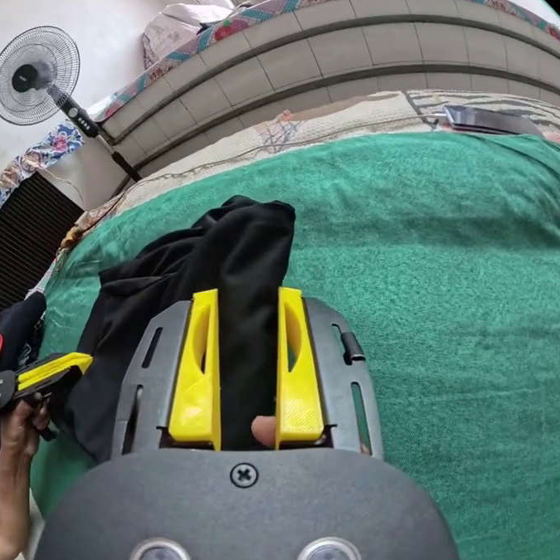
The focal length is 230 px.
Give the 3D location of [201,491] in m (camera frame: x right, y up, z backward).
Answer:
(-0.016, -0.046, -0.036)

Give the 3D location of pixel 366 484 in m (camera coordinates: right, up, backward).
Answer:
(0.022, -0.046, -0.039)

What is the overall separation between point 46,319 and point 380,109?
1043 mm

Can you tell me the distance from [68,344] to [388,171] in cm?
63.6

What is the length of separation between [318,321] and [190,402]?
5.9 centimetres

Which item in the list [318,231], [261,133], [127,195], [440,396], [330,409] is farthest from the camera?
[127,195]

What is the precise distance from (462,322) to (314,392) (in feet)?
0.478

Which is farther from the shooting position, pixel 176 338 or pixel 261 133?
pixel 261 133

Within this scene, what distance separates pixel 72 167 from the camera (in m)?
0.937

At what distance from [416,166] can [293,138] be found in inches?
10.22

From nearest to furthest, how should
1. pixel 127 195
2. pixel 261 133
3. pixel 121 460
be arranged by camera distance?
1. pixel 121 460
2. pixel 261 133
3. pixel 127 195

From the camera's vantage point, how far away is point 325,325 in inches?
3.70

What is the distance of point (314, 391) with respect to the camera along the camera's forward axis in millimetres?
69

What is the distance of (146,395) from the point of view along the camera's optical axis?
0.060 m

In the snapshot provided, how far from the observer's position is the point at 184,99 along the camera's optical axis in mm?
935

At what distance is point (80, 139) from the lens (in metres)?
0.908

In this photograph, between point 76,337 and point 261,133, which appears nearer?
point 76,337

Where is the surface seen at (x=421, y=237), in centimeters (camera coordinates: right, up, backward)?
(13.0, 4.0, -19.4)

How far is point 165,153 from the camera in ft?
4.008

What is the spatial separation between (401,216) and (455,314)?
10.6cm

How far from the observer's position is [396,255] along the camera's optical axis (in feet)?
0.639

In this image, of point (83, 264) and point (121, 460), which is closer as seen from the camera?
point (121, 460)

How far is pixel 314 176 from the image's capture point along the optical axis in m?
0.286
